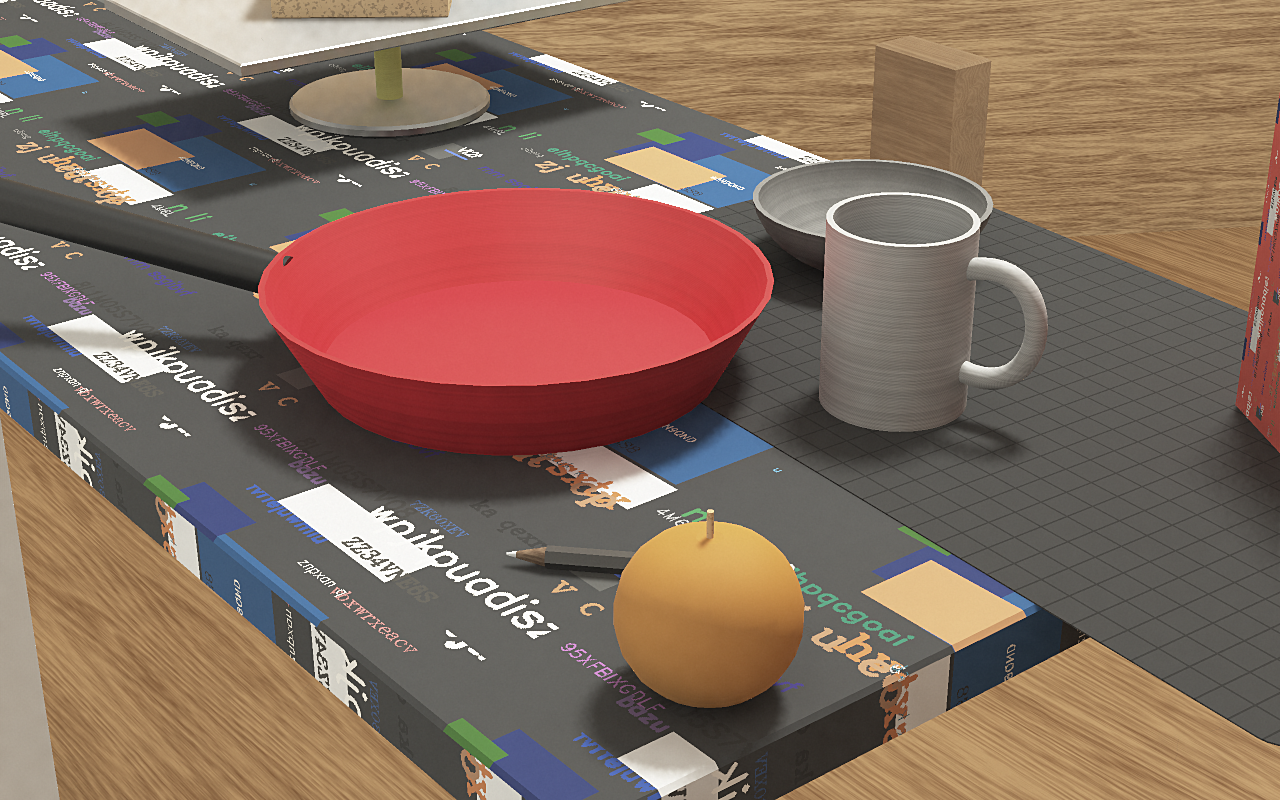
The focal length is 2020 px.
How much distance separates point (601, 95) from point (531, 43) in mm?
1935

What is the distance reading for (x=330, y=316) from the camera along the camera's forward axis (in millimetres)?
987

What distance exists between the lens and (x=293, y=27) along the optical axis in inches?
47.82

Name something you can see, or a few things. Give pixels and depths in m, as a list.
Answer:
- mug (911, 312): 0.877 m

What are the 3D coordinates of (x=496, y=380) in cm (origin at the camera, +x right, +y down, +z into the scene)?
(-6.7, -0.9, 94.1)

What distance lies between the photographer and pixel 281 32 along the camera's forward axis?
1.205 m

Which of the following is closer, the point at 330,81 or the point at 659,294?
the point at 659,294

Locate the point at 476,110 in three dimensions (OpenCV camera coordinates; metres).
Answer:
(-0.105, -0.186, 1.300)

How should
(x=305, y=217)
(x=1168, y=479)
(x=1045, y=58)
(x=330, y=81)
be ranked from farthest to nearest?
(x=1045, y=58)
(x=330, y=81)
(x=305, y=217)
(x=1168, y=479)

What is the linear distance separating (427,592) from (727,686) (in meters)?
0.149

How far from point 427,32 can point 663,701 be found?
0.612 m

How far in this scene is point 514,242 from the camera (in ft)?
3.447

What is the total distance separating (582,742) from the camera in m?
0.692

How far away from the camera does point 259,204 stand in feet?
3.821

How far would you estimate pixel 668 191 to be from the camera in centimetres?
118.3

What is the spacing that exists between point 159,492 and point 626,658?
10.07 inches

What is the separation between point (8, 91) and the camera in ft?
4.461

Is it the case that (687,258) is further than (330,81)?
No
